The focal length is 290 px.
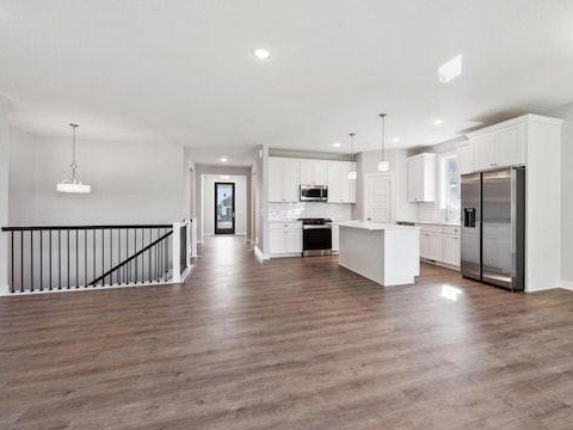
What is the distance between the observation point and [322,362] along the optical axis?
224 centimetres

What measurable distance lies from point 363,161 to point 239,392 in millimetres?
6540

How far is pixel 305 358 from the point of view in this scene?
7.59 feet

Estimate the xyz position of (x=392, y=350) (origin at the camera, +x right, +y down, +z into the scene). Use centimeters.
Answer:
(90, 114, 236)

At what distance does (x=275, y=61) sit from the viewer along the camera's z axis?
2994 millimetres

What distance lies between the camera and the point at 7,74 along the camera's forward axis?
12.1 ft

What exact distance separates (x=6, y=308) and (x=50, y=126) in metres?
3.55

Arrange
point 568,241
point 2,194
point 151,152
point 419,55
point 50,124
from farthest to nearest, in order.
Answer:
point 151,152 → point 50,124 → point 2,194 → point 568,241 → point 419,55

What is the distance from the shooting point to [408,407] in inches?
65.8

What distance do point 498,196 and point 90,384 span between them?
5.14 metres

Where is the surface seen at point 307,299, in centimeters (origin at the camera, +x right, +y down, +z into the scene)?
(30, 112, 385)

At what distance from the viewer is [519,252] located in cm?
389

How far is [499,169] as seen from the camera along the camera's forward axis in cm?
406

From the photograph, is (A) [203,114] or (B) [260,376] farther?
(A) [203,114]

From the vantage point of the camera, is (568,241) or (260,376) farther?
(568,241)

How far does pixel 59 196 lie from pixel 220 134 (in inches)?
151

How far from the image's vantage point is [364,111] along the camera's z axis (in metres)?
4.37

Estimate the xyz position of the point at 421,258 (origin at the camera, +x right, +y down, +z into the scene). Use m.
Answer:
(3.16, 1.01, 6.39)

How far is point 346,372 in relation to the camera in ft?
6.84

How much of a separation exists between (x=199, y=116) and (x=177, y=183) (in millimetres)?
2789

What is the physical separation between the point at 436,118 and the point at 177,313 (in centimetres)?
475

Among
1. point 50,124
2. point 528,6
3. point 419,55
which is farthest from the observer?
point 50,124

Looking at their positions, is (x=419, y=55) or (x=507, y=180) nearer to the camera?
(x=419, y=55)
